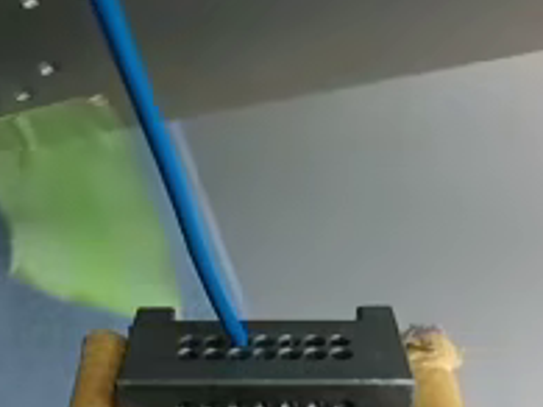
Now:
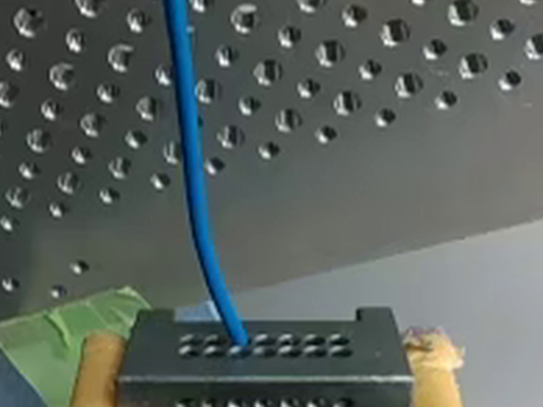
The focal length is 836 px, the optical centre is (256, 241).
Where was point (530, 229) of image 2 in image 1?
[500, 71]
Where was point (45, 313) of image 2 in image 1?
[12, 118]
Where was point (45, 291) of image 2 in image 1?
[13, 92]
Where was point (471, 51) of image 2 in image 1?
out of view
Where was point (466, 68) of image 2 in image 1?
out of view
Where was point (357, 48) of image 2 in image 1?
out of view
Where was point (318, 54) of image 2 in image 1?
out of view
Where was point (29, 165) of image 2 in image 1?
out of view
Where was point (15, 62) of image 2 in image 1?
out of view
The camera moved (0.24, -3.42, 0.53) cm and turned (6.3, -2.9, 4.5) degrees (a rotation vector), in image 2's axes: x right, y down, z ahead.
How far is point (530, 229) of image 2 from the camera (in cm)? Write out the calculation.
In image 1: (500, 71)
Lens distortion: small
With the camera's turn undone = (500, 71) rotated by (-6.3, 2.9, -4.5) degrees = (531, 143)
Parallax in y = 143 - 229 = -86 px
Pixels from centre = 143 - 241 = -98 px
Depth = (focal length * move down - pixels from centre * move ahead) / parallax = (836 * (-3.42) - (-98) * 0.53) / (-86) = (-2859.12 - (-51.94)) / (-86) = -2807.18 / (-86) = 32.6 cm
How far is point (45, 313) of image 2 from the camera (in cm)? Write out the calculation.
In image 1: (12, 118)
Lens distortion: small
With the camera's turn undone = (12, 118) rotated by (-6.3, 2.9, -4.5) degrees = (54, 229)
Parallax in y = 229 - 313 = -84 px
Pixels from centre = 229 - 241 = -12 px
Depth = (focal length * move down - pixels from centre * move ahead) / parallax = (836 * (-3.42) - (-12) * 0.53) / (-84) = (-2859.12 - (-6.36)) / (-84) = -2852.76 / (-84) = 34.0 cm
